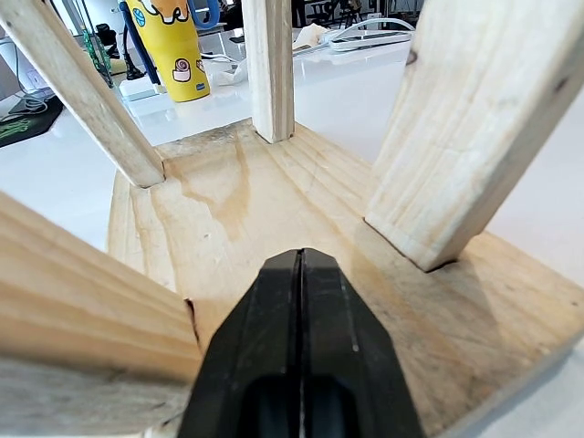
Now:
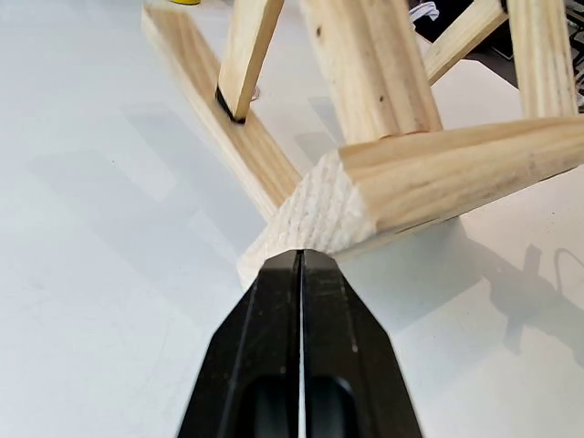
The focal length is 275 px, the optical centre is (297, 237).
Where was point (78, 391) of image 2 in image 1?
out of view
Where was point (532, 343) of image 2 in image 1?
out of view
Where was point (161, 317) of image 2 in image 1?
out of view
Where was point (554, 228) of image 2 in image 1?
out of view
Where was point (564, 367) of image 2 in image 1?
out of view
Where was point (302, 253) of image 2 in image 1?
on the gripper
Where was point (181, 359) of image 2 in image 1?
out of view
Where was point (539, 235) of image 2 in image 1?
out of view
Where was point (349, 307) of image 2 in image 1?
on the gripper
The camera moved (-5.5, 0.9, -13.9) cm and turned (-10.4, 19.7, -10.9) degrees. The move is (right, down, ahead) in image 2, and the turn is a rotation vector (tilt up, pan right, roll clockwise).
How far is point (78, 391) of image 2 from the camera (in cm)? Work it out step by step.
Same point in image 1: out of view, so can't triangulate
Estimated depth ≈ 13.4 cm
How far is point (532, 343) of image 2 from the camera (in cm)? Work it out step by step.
Same point in image 1: out of view, so can't triangulate
Estimated depth ≈ 22.5 cm
